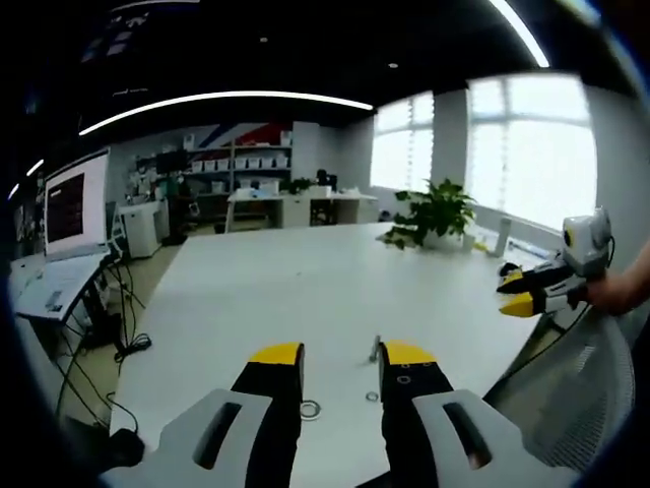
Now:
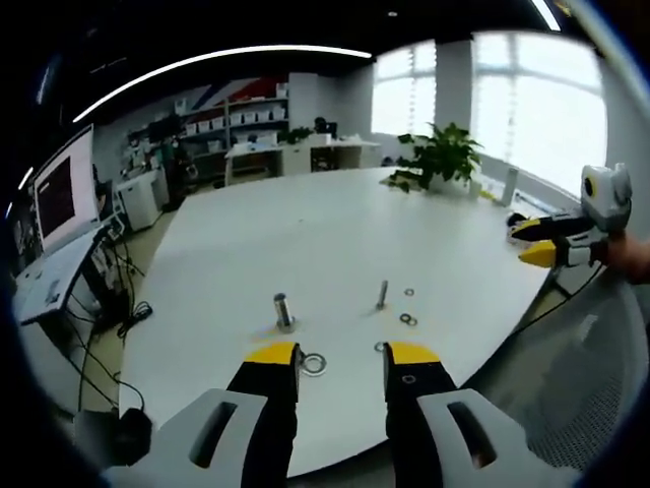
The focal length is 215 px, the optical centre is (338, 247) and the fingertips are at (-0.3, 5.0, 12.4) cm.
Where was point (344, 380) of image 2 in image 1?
[339, 424]
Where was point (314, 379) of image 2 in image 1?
[309, 422]
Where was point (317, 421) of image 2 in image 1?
[312, 458]
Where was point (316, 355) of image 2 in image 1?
[311, 401]
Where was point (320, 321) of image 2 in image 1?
[316, 370]
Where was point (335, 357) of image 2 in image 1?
[330, 403]
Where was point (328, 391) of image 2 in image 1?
[323, 433]
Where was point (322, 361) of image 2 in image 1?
[316, 407]
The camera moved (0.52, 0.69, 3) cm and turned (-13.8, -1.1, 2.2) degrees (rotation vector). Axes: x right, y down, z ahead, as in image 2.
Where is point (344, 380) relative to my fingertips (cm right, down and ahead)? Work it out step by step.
Same point in image 1: (339, 424)
Lens distortion: too large to triangulate
Estimated depth ≈ 24.6 cm
Right of the camera ≈ 0.9 cm
Down from the camera ≈ 17.5 cm
From the fingertips = (right, down, depth) - fingertips = (0.9, 17.5, 24.6) - (-0.3, 5.0, 12.4) = (1.2, 12.5, 12.2) cm
Between the fingers? no
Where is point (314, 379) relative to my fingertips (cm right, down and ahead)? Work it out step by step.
Same point in image 1: (309, 422)
Lens distortion: too large to triangulate
Estimated depth ≈ 24.7 cm
Right of the camera ≈ -3.2 cm
Down from the camera ≈ 17.5 cm
From the fingertips = (right, down, depth) - fingertips = (-3.2, 17.5, 24.7) - (-0.3, 5.0, 12.4) = (-2.9, 12.5, 12.3) cm
Between the fingers? no
